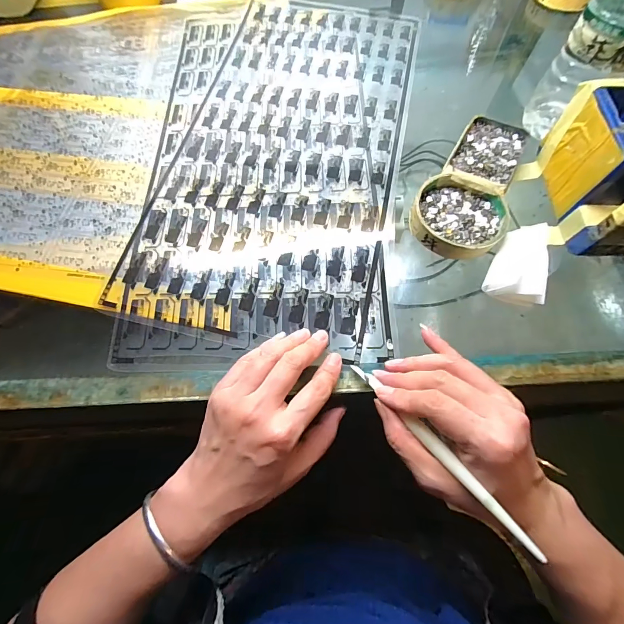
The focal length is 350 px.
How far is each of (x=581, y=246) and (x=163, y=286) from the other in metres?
0.365

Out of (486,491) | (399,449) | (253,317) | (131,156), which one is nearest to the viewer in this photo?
(486,491)

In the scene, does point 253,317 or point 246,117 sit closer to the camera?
point 253,317

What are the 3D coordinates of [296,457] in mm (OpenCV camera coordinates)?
(-13, 106, 269)

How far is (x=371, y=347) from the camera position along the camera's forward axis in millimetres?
295

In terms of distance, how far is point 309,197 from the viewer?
1.121ft

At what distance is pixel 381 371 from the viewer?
0.277 m

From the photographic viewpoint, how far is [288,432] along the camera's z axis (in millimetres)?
233

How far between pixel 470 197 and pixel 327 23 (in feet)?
1.090

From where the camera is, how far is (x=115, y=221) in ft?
1.093

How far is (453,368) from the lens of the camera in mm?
257

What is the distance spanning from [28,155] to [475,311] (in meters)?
0.589

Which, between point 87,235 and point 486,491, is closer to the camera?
point 486,491

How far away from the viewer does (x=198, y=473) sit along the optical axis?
248mm

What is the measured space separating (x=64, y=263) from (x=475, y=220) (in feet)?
1.285

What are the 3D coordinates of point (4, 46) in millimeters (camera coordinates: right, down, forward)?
(-451, -388, 451)

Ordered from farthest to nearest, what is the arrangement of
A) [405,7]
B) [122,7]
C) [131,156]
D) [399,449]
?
[405,7]
[122,7]
[131,156]
[399,449]

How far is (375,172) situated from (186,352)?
255 millimetres

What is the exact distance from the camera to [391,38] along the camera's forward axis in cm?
44.6

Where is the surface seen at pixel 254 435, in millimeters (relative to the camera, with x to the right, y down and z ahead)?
(-39, 80, 235)

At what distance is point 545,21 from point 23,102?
2.403 ft

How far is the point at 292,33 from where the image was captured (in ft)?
1.451

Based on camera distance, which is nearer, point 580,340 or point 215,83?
point 215,83
